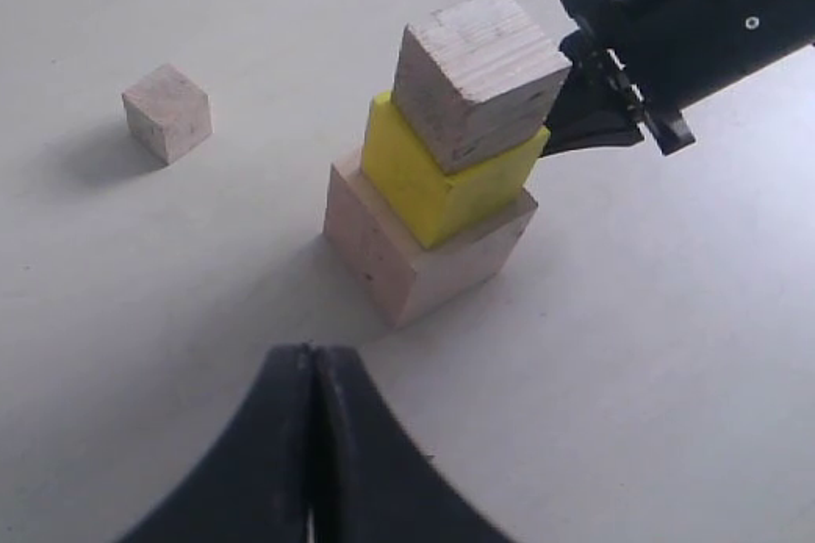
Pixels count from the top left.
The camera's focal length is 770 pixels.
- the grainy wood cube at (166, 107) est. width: 2.1 inches.
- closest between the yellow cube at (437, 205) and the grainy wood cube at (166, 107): The yellow cube.
